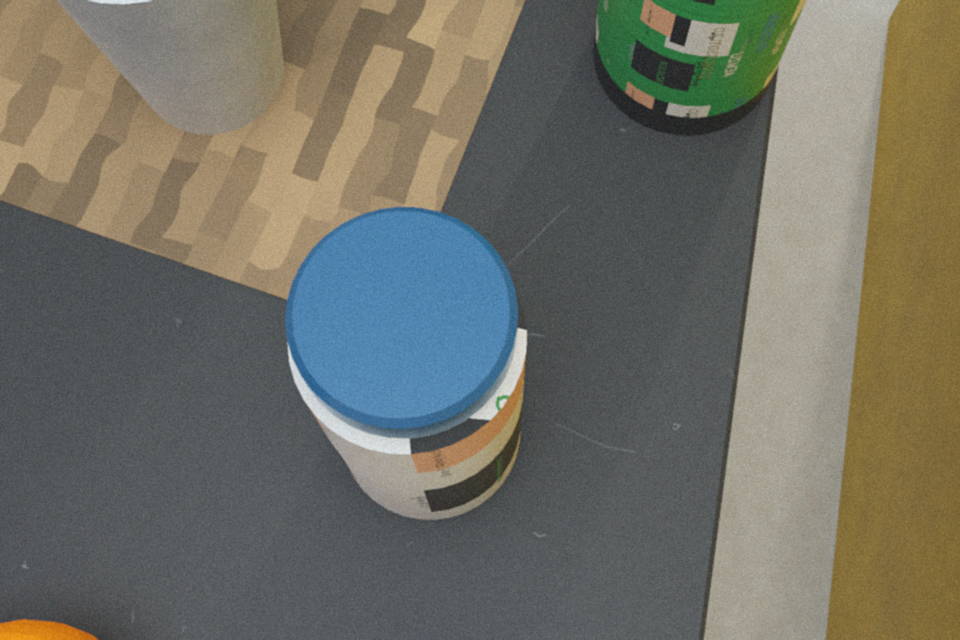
Estimate the distance between the camera and the point at (492,236).
A: 44cm
B: 92cm
A

Can you estimate how far the jar at (411,358) is from the point at (841,446)?
A: 83cm
B: 42cm
C: 21cm
A

distance from camera to the point at (440,634)?
A: 15cm
B: 29cm
C: 20cm
D: 40cm
D

The point at (473,582) is it farther from camera than the jar at (411,358)?
A: Yes
B: No
A

